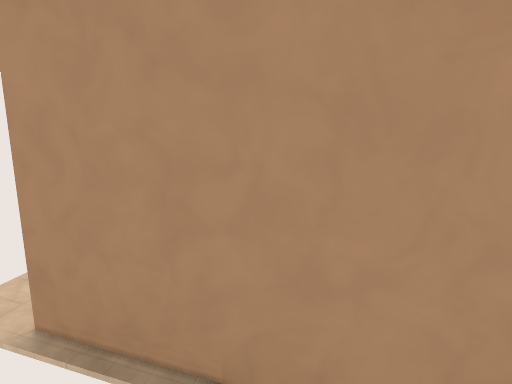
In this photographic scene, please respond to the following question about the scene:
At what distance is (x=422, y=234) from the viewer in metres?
1.40

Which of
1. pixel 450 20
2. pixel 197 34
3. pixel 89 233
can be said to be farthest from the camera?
pixel 89 233

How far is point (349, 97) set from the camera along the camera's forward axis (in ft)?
4.46

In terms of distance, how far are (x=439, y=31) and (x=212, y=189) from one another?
128.3 cm

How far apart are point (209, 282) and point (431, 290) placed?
47.41 inches

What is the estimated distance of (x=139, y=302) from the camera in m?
1.95

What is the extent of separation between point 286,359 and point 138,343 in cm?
104.7

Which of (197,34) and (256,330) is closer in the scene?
(197,34)

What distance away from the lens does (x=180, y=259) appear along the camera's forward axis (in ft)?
5.88

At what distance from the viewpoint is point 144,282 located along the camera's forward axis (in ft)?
6.25

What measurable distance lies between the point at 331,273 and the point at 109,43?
1.76 metres

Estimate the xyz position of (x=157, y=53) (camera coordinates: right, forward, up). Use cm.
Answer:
(-52.9, 155.9, 74.4)

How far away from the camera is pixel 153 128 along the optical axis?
1.66 m

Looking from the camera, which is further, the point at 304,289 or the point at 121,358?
the point at 121,358

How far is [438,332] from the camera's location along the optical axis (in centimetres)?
147.5

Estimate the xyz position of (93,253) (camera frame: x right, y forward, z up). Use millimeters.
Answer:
(-1102, 1967, -417)

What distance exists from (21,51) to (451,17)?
7.635 ft

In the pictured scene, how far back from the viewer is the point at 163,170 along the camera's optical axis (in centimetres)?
169.6

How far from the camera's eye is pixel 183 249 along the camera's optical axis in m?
1.77

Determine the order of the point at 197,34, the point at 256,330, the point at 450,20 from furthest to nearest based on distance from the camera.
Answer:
1. the point at 256,330
2. the point at 197,34
3. the point at 450,20

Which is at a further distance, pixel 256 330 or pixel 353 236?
pixel 256 330

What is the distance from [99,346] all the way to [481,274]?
2.46m

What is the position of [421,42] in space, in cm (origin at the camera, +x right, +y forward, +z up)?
(70.9, 124.2, 64.0)
